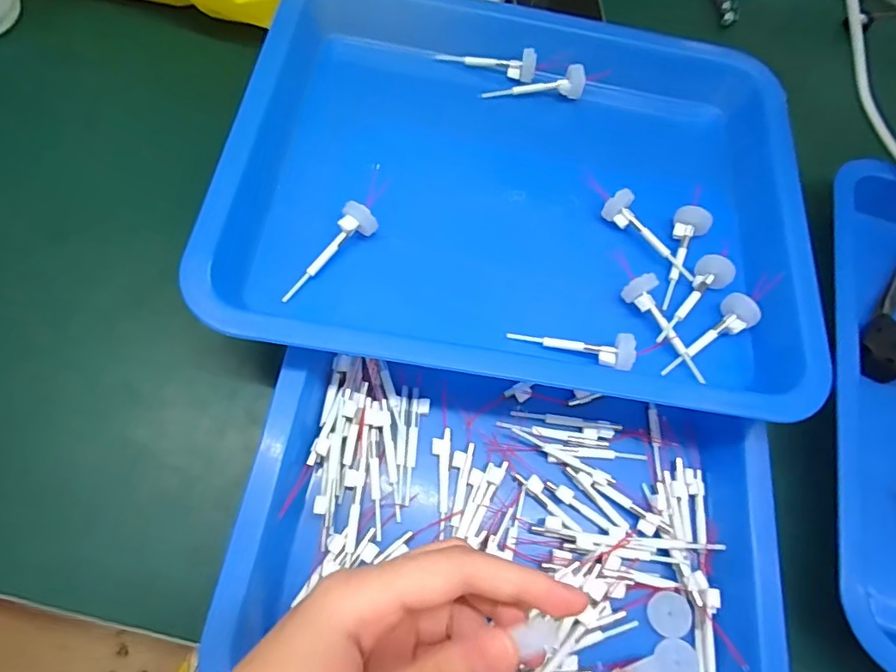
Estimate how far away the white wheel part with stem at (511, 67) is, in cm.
35.6
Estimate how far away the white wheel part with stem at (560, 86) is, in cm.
35.3
